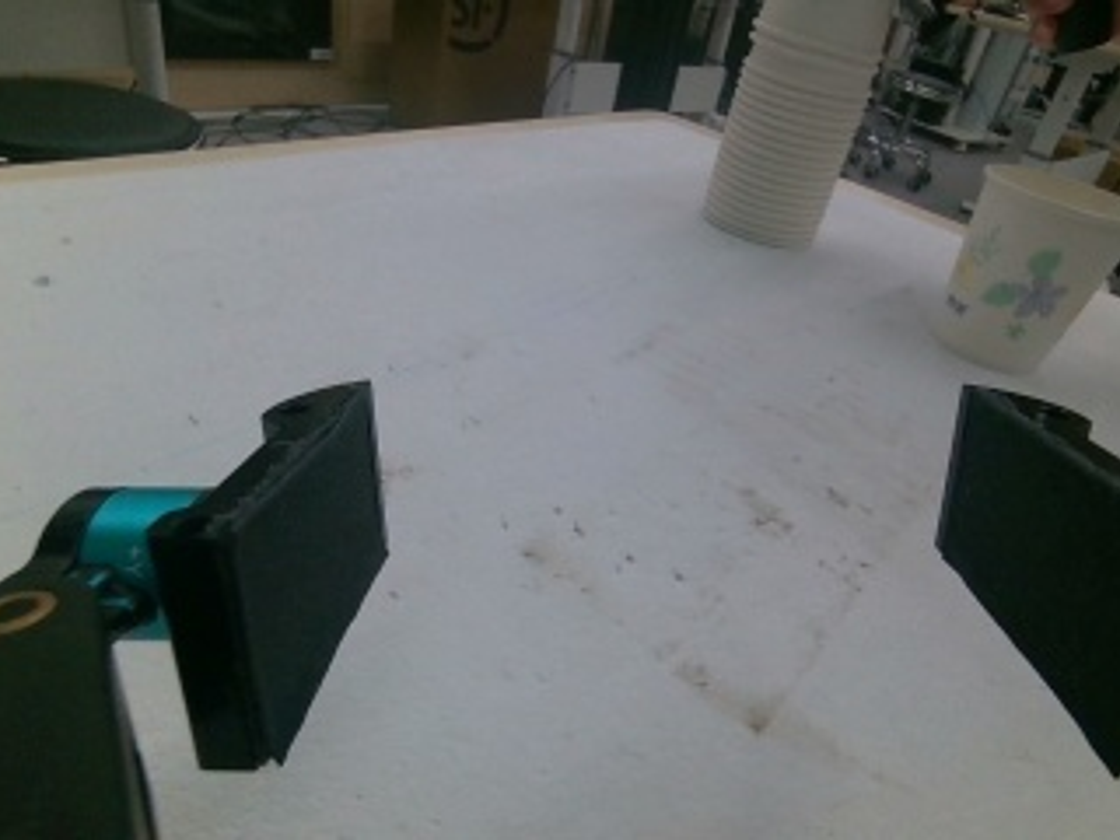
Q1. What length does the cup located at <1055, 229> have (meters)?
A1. 0.10

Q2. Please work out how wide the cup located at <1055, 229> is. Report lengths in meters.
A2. 0.06

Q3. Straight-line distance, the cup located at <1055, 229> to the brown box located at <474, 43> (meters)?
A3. 2.45

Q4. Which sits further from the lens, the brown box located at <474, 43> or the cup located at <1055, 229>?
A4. brown box

